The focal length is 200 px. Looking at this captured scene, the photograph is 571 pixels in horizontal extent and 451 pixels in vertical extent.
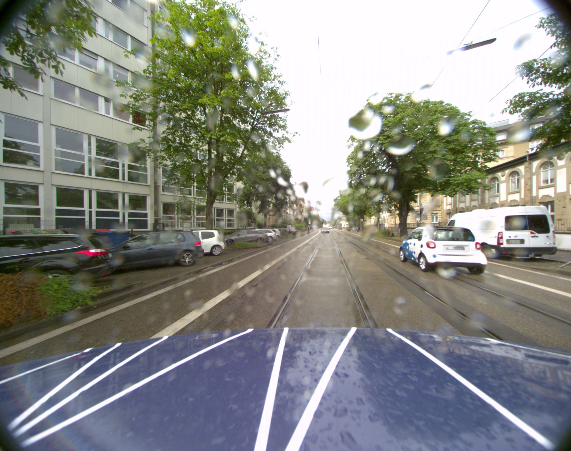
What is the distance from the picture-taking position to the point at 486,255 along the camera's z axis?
5.21 metres

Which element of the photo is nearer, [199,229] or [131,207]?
[131,207]

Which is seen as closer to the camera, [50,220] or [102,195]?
[50,220]

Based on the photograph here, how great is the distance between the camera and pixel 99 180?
13939 mm

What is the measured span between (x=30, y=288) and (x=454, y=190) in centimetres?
2276

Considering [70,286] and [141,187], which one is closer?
[70,286]

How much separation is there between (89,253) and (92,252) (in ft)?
0.24

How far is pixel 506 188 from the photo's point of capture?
2145 centimetres

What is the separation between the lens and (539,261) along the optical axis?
927 centimetres

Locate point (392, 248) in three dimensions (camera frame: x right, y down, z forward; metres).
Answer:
(7.86, 1.51, 14.91)

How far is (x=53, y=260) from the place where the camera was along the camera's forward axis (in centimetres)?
468

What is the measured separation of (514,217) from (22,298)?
15.8m

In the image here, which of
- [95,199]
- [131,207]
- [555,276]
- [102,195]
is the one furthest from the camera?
[131,207]

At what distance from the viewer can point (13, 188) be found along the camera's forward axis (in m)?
12.4

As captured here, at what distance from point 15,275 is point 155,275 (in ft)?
10.8

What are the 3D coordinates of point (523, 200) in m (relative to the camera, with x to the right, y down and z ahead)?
(23.09, -2.69, 19.53)

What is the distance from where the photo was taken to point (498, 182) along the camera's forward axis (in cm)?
2281

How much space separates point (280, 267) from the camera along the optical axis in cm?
828

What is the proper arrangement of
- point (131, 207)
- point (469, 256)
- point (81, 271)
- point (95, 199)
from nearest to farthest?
1. point (81, 271)
2. point (469, 256)
3. point (95, 199)
4. point (131, 207)

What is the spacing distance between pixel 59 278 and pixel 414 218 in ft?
171

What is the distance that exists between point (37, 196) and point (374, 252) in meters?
22.1

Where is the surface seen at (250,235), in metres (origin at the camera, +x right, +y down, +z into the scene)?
(-3.13, 0.69, 17.41)

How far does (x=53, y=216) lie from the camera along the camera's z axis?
40.7 ft
